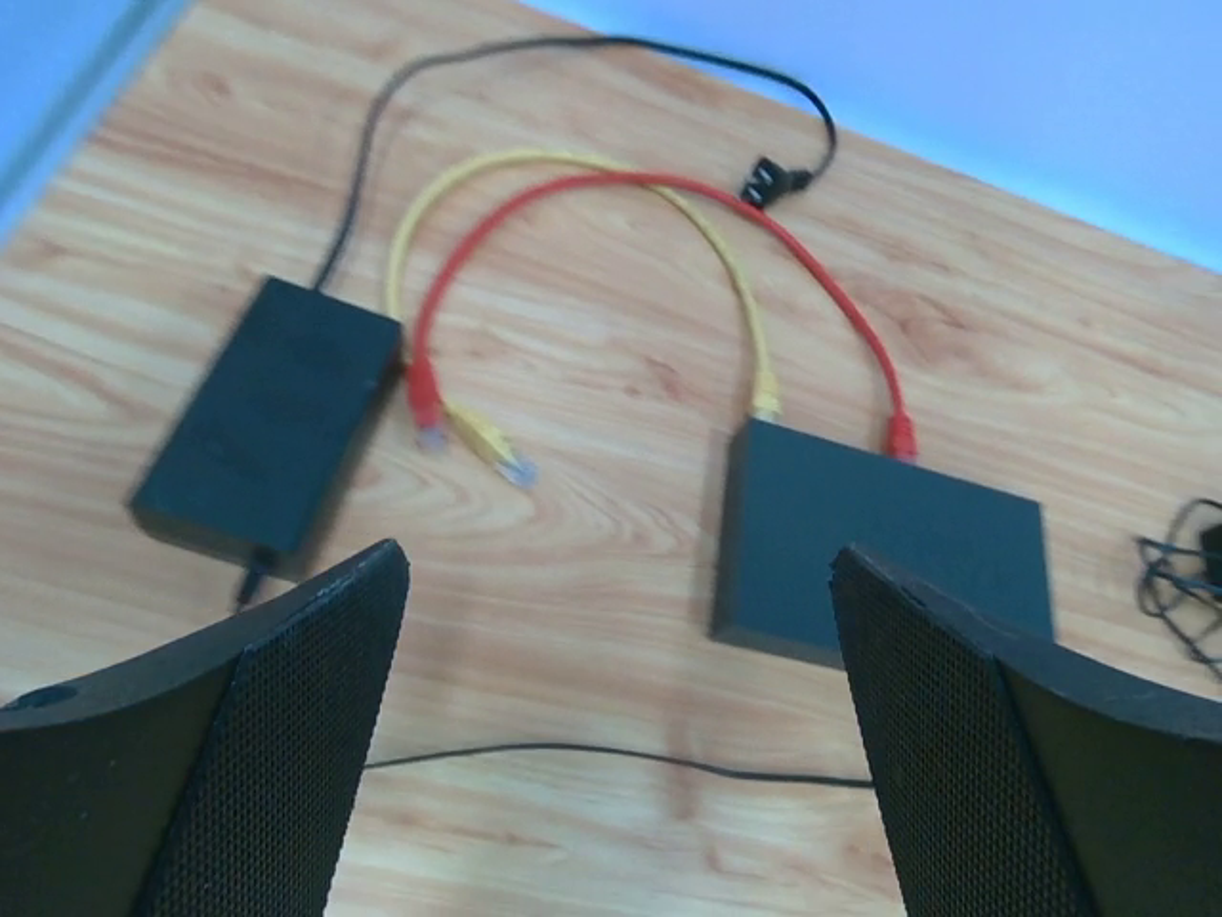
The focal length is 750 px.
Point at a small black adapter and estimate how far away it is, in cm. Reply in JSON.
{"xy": [243, 486], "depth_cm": 25.4}
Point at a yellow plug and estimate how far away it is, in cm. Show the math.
Pixel: (472, 428)
Opposite edges: (448, 403), (530, 485)
Span in the image = √((530 - 448)² + (485 - 403)²) = 116 px
Real span ≈ 5.0 cm
Depth = focal length × real span / span in the image = 750 × 5.0 / 116 = 32.3 cm
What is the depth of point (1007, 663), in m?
0.089
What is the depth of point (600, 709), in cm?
29.0
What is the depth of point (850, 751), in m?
0.310
